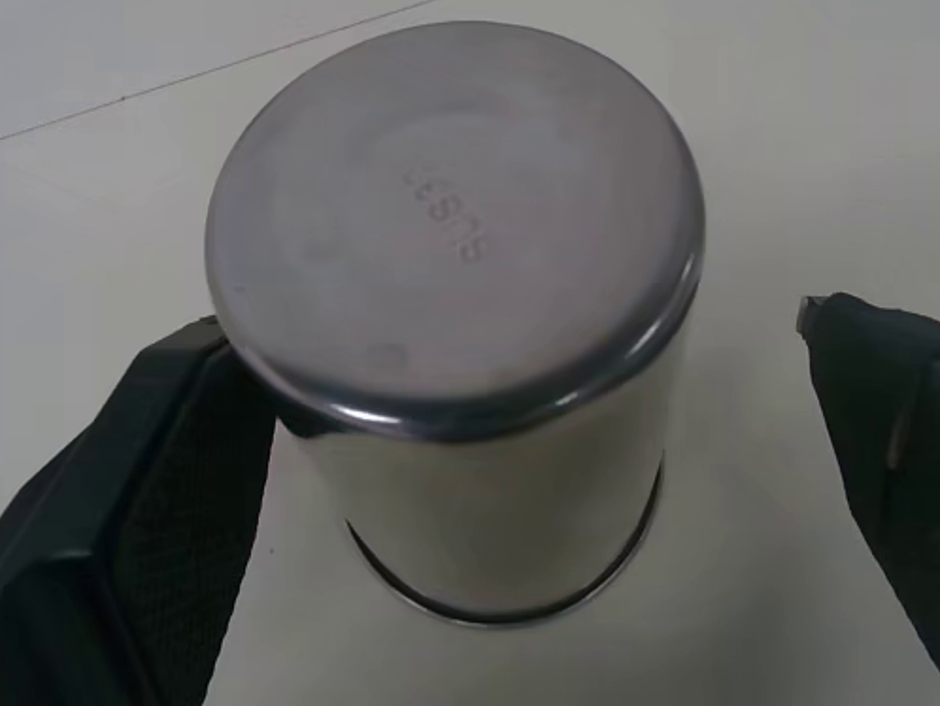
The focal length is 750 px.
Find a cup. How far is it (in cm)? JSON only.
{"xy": [459, 312], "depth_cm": 6.4}
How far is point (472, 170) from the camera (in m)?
0.071
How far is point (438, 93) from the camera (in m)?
0.076
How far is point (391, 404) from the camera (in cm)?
6.2
